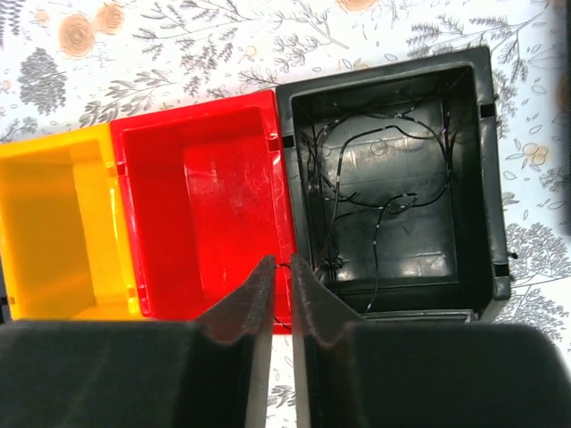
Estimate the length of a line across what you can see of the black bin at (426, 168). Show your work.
Physical size ≈ 11.6 cm
Opposite edges: (292, 205), (499, 182)
Size in pixels = √((499 − 292)² + (205 − 182)²) = 208 px
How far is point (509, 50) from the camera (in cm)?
24.9
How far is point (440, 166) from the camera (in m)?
0.266
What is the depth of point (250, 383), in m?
0.063
